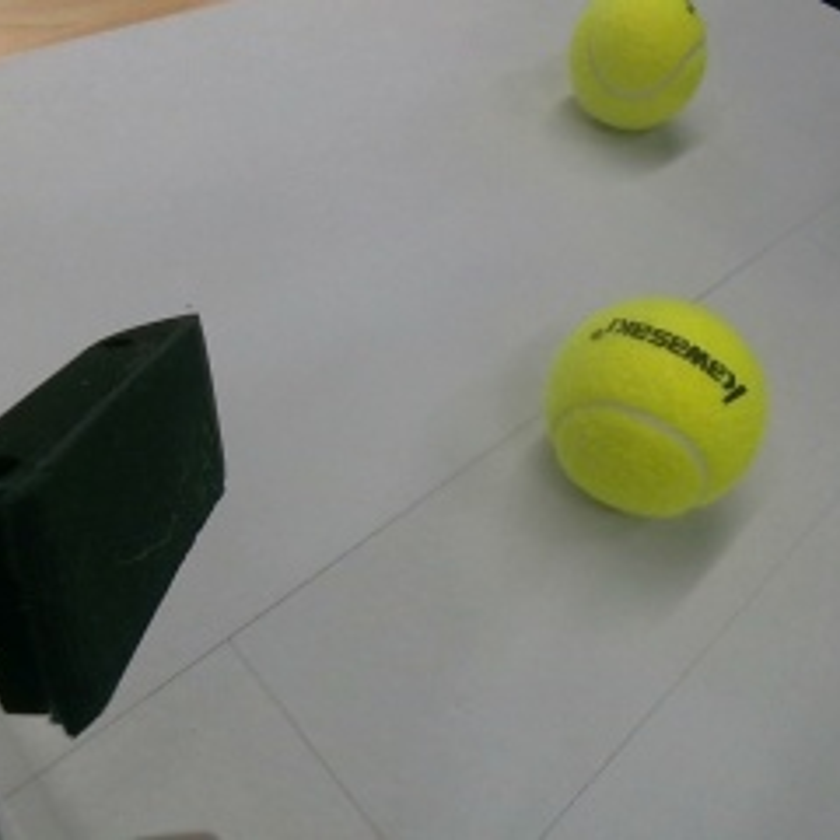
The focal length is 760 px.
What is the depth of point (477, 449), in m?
0.249
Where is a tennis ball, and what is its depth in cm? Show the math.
Location: (659, 400)
Edge pixels: (547, 407), (764, 407)
Span in pixels = 764 - 547 = 217 px
Physical span ≈ 6.1 cm
Distance = focal length * physical span / span in pixels = 760 * 6.1 / 217 = 21.4 cm
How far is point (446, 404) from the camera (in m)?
0.258
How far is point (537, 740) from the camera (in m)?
0.196
